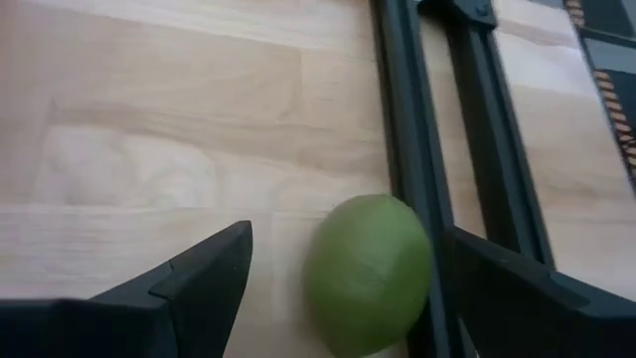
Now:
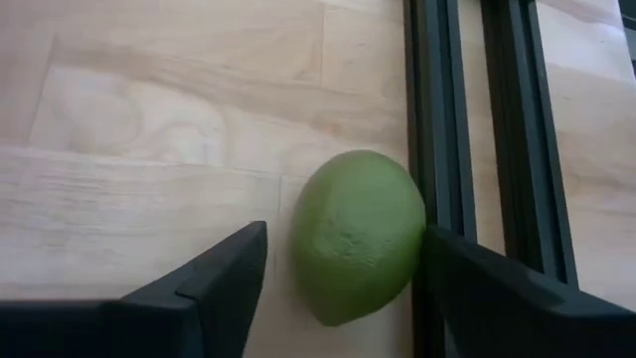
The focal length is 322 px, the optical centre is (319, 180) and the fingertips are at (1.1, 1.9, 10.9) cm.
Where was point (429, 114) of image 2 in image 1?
[405, 142]
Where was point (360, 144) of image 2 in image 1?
[343, 175]
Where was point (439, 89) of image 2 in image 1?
[412, 117]
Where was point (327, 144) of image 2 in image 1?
[313, 178]
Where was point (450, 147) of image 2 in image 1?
[427, 170]
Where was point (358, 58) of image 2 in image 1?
[336, 95]
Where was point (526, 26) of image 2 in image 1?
[487, 54]
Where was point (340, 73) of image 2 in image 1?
[320, 111]
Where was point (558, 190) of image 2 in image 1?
[534, 202]
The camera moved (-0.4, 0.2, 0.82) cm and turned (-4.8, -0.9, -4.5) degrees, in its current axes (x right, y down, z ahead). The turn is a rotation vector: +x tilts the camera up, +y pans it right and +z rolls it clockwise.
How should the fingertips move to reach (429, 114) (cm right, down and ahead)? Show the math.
In image 1: (405, 142)
Lens distortion: small
Corrected for the turn = (405, 142) rotated by (4.8, 0.9, 4.5) degrees = (415, 121)
Shift in x = 415 - 429 = -14 px
Pixels from centre = 415 - 319 = 96 px
Depth = (focal length × move right - pixels from centre × move ahead) / shift = (322 × (-0.4) - 96 × 0.82) / (-14) = (-128.8 - 78.72) / (-14) = -207.52 / (-14) = 14.8 cm
Right of the camera = (x - centre x) × depth / focal length = (429 - 319) × 14.8 / 322 = 5.1 cm
Down from the camera = (y - centre y) × depth / focal length = (114 - 180) × 14.8 / 322 = -3.0 cm
From the fingertips = (right, down, depth) - fingertips = (5.1, -3.0, 14.8) - (1.1, 1.9, 10.9) = (4.0, -4.9, 3.9) cm
Between the fingers? no
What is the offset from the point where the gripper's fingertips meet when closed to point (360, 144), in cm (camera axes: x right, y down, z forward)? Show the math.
In image 1: (343, 175)
Lens distortion: small
Corrected for the turn = (343, 175) rotated by (4.8, 0.9, 4.5) degrees = (350, 150)
Shift in x = 350 - 360 = -10 px
Pixels from centre = 350 - 319 = 31 px
Depth = (focal length × move right - pixels from centre × move ahead) / shift = (322 × (-0.4) - 31 × 0.82) / (-10) = (-128.8 - 25.42) / (-10) = -154.22 / (-10) = 15.4 cm
Right of the camera = (x - centre x) × depth / focal length = (360 - 319) × 15.4 / 322 = 2.0 cm
Down from the camera = (y - centre y) × depth / focal length = (144 - 180) × 15.4 / 322 = -1.7 cm
From the fingertips = (right, down, depth) - fingertips = (2.0, -1.7, 15.4) - (1.1, 1.9, 10.9) = (0.9, -3.6, 4.5) cm
Between the fingers? no
